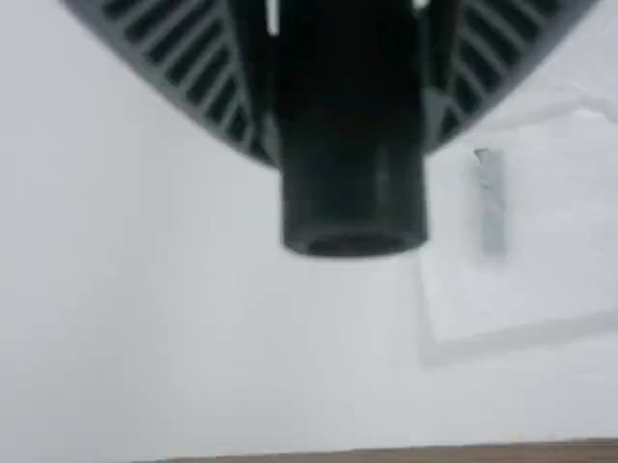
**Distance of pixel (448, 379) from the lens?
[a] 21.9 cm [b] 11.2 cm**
[a]

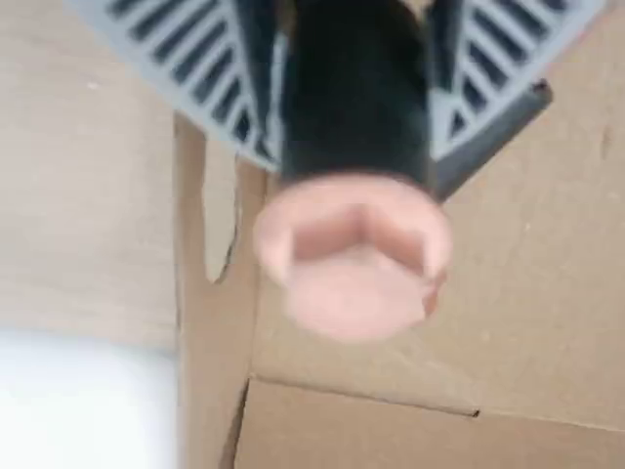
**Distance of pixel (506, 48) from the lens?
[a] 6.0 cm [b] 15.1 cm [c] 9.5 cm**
[c]

